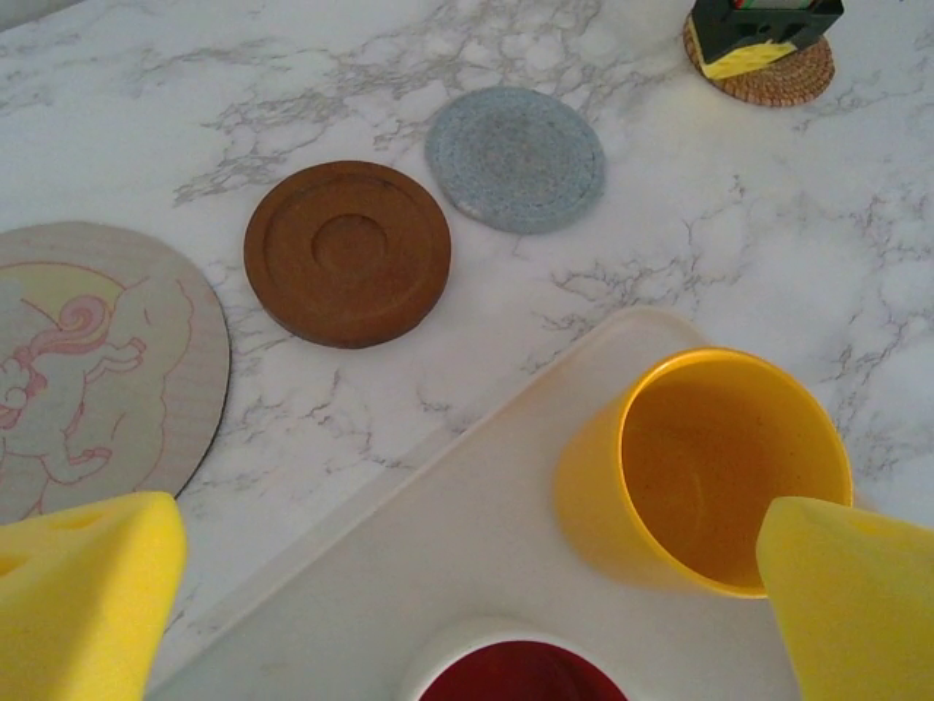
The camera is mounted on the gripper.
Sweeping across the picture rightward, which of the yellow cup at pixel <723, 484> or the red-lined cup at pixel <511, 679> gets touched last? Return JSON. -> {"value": "the yellow cup"}
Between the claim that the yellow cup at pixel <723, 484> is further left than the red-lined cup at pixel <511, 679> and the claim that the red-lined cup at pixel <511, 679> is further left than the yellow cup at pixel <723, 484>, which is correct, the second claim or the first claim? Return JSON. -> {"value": "the second claim"}
